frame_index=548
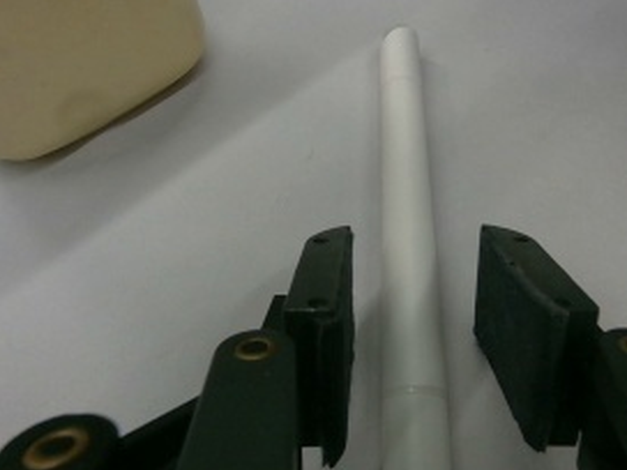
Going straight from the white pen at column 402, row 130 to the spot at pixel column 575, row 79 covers 6.2 cm.
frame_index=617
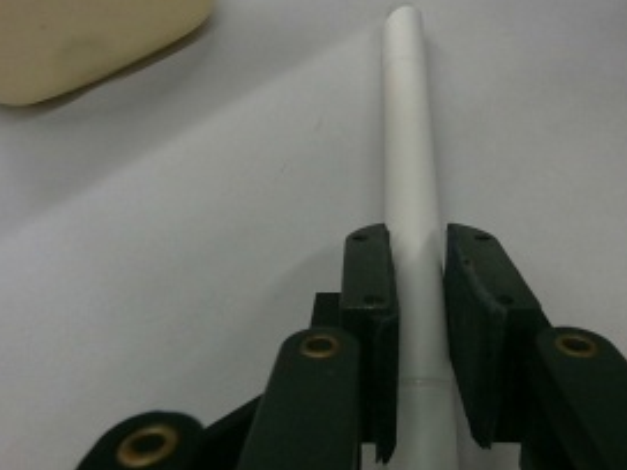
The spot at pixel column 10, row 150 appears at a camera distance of 15.5 cm.
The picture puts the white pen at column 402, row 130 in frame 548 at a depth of 14.0 cm.
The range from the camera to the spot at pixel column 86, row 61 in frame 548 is 14.7 cm.
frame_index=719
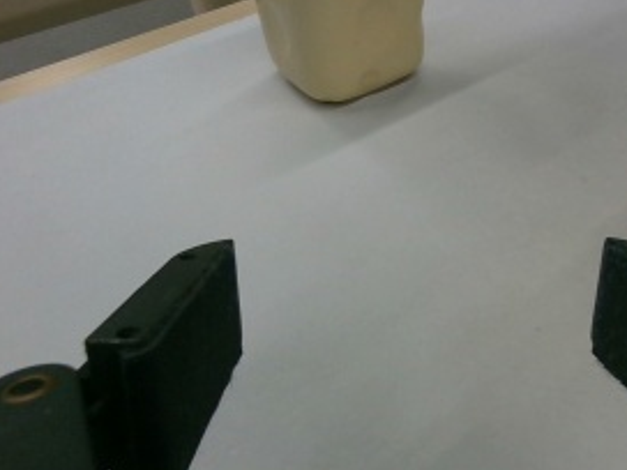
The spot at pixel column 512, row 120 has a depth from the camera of 27.3 cm.
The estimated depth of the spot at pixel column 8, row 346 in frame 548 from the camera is 13.4 cm.
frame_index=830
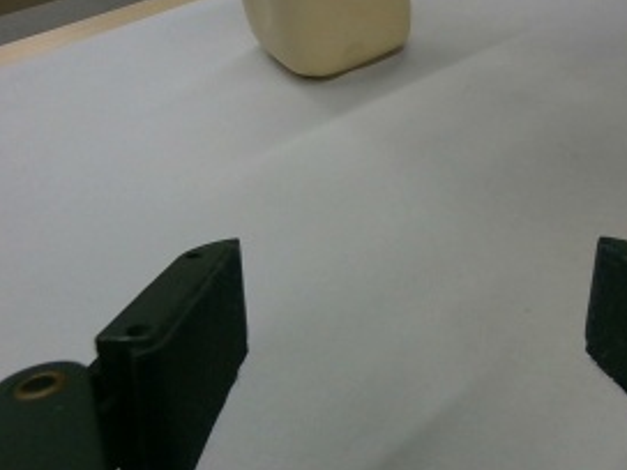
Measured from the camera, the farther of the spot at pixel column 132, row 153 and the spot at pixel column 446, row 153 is the spot at pixel column 132, row 153.
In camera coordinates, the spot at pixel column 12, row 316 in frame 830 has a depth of 21.0 cm.
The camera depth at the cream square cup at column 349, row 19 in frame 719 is 26.6 cm.
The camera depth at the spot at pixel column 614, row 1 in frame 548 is 16.8 cm.
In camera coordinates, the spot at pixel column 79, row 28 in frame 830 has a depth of 43.9 cm.
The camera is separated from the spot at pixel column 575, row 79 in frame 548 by 15.0 cm.
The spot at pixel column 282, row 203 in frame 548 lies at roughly 14.3 cm from the camera.
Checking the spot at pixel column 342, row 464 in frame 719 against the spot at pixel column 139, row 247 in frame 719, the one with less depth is the spot at pixel column 342, row 464 in frame 719.
